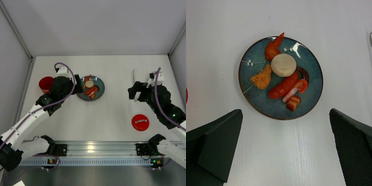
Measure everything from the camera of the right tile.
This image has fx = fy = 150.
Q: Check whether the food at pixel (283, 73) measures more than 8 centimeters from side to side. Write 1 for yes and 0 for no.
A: 0
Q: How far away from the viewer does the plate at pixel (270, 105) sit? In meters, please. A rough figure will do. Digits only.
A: 0.35
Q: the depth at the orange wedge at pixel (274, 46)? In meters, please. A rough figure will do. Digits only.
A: 0.37
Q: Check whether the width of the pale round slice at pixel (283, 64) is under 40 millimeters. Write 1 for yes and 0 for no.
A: 0
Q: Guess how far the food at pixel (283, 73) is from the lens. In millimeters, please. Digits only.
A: 341
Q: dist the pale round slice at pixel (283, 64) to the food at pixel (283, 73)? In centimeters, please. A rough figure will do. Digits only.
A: 2
